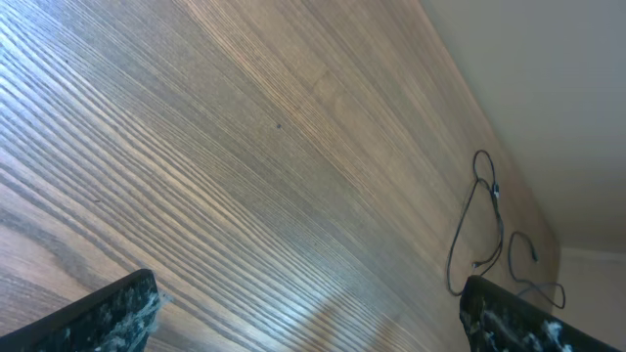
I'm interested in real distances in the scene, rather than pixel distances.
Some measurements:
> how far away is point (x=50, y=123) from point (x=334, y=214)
Estimated: 311 millimetres.
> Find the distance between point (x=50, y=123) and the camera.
Around 254 millimetres.
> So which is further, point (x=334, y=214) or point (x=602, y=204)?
Point (x=602, y=204).
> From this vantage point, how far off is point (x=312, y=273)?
About 400 millimetres from the camera.
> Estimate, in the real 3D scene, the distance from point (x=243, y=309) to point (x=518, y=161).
755 millimetres
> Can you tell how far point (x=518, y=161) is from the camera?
The camera is 782 millimetres from point (x=518, y=161).
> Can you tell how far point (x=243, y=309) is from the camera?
Looks like 342 millimetres.
